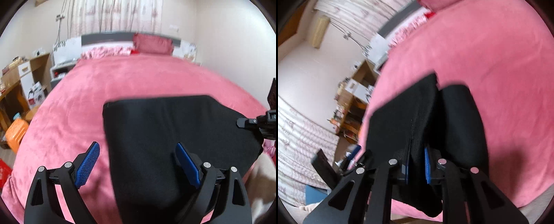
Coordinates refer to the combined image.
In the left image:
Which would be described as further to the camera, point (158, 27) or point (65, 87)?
point (158, 27)

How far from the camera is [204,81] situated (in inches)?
23.42

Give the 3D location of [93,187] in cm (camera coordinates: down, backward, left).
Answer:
(12.3, -14.0, 7.6)

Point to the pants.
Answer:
(173, 129)

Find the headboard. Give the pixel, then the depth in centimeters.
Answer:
(107,37), 140.5 centimeters

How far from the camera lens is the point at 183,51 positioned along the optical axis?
1920 mm

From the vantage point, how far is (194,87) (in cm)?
48.0

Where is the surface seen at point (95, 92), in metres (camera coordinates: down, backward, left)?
(-0.088, -0.370, 0.161)

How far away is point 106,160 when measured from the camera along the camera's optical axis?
18.0cm

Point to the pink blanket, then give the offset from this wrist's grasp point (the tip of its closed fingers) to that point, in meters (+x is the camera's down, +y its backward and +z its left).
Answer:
(72,109), offset (-0.052, -0.156, 0.204)

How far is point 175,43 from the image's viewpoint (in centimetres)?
177.6

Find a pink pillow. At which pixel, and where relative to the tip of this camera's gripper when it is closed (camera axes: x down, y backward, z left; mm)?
[152, 44], offset (-1292, -1429, -249)

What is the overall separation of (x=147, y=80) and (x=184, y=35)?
2.387 meters

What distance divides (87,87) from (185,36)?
2610 millimetres

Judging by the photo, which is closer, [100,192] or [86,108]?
[100,192]

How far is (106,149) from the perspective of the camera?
7.83 inches

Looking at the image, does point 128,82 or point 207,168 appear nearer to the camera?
point 207,168

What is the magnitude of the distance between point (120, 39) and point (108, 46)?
24.0cm

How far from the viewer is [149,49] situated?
5.229ft

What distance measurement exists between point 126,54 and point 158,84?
1.177 metres

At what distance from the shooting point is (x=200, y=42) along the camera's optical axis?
5.742ft
